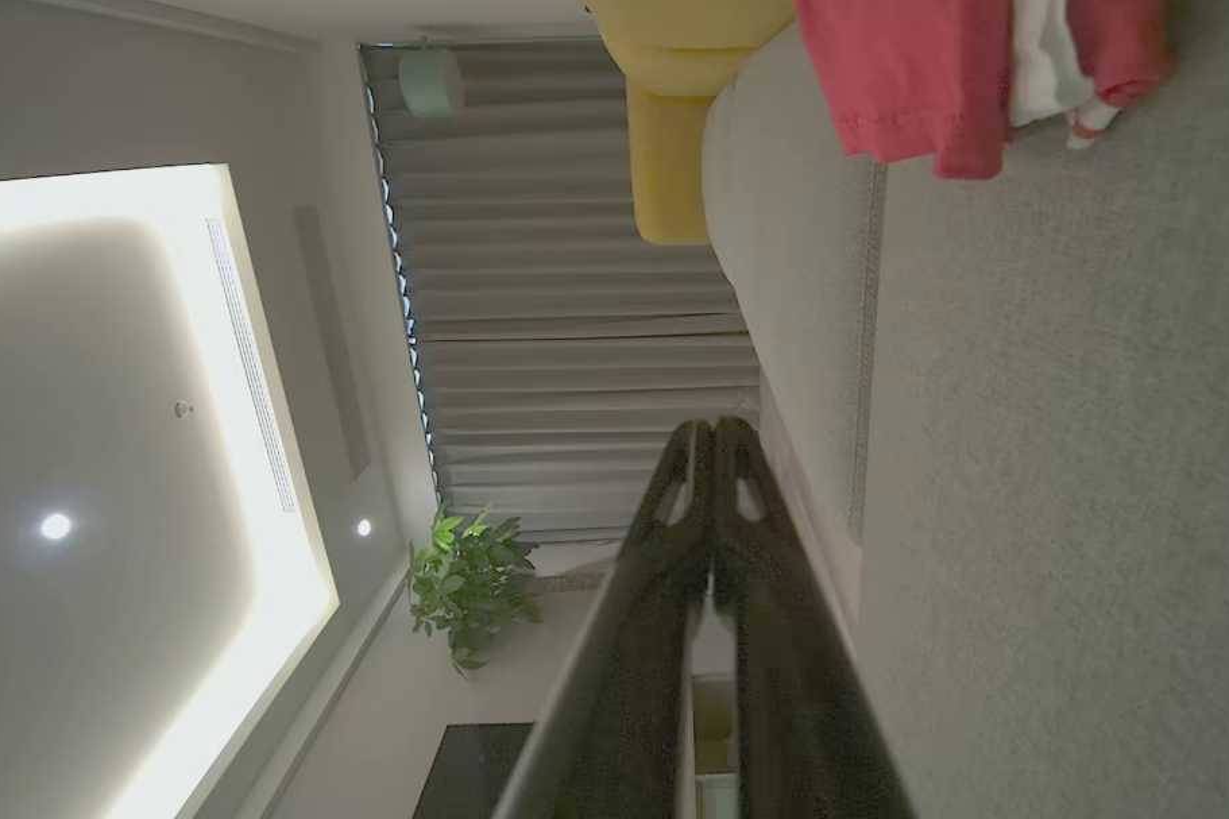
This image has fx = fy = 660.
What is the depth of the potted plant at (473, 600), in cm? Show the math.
True span ~ 74.7 cm
Edge pixels: (466, 522), (480, 667)
Span in pixels = sqrt((480 - 466)**2 + (667 - 522)**2) = 146 px
Distance = focal length * true span / span in pixels = 660 * 74.7 / 146 = 337.7 cm
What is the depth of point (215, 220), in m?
2.774
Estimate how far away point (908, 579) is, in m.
0.319
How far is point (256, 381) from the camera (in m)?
3.052
